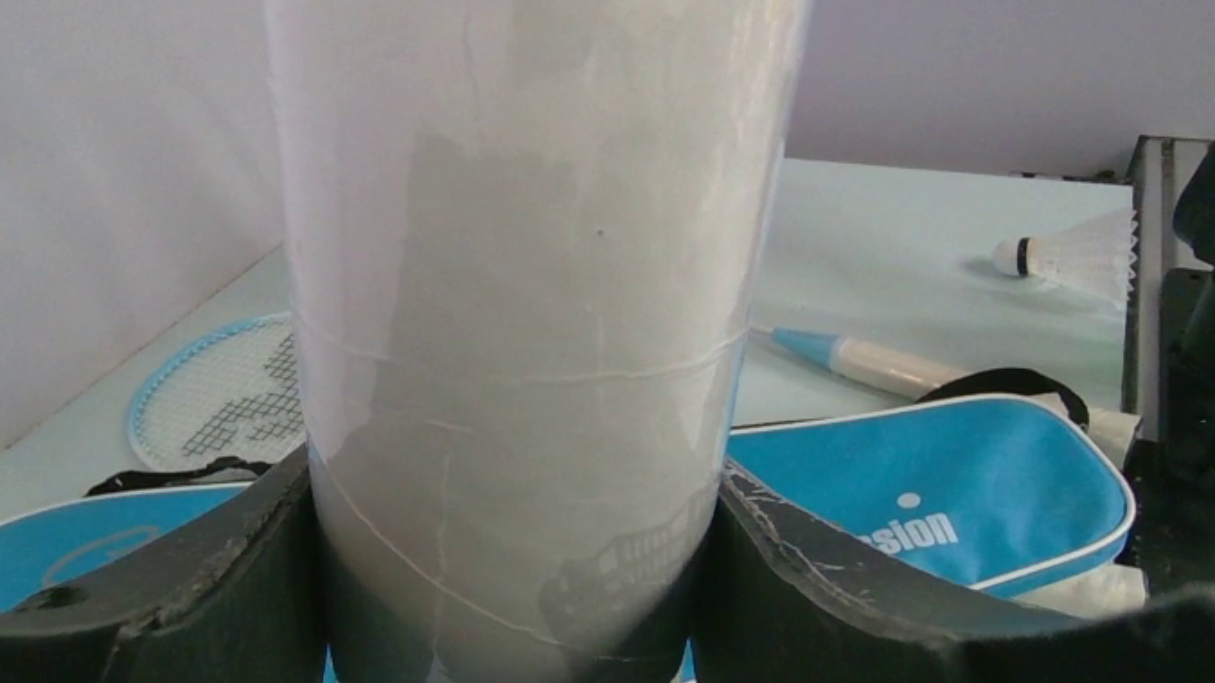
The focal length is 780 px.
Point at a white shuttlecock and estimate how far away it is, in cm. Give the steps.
Location: (1077, 256)
Edge pixels: (993, 257), (1133, 257)
Size in the image = 1133 - 993 = 140 px
Real size ≈ 9.4 cm
Distance from the camera = focal length · real size / size in the image = 780 · 9.4 / 140 = 52.4 cm
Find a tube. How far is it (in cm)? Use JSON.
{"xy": [532, 70], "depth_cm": 6.7}
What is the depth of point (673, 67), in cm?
6.9
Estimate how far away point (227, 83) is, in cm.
72.4
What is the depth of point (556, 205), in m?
0.07
